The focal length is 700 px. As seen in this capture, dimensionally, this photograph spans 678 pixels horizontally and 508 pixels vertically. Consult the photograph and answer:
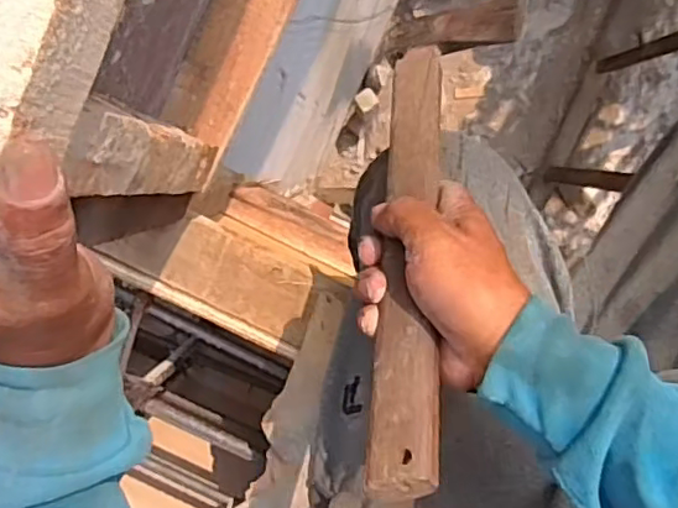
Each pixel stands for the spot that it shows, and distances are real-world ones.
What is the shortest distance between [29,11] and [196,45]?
1.102 feet

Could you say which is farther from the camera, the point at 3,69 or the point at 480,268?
the point at 480,268

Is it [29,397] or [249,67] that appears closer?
[29,397]

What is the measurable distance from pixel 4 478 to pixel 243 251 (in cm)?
30.5

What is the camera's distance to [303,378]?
54.0 cm

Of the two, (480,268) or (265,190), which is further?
(265,190)

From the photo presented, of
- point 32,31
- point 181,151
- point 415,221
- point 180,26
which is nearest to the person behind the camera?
point 32,31

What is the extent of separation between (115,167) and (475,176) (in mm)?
245

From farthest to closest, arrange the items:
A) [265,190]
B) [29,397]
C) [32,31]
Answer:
[265,190]
[29,397]
[32,31]

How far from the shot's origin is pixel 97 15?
19.6cm

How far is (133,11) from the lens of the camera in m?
0.368

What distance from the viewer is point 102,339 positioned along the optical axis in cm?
26.7

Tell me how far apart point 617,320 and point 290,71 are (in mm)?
855

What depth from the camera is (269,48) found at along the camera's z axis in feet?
1.643

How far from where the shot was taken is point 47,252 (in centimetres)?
19.5

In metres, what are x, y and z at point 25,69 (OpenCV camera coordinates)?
(-0.081, -0.048, 0.177)

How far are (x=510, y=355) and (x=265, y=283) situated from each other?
0.892ft

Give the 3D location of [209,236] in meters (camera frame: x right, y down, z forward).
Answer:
(-0.102, -0.014, 0.547)

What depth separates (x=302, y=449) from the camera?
0.537 metres

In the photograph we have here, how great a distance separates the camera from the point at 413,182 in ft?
1.309

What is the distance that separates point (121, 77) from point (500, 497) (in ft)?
1.125

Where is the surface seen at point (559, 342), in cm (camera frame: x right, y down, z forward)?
(9.7, 3.9, 31.1)

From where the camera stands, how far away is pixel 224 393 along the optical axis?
0.914m
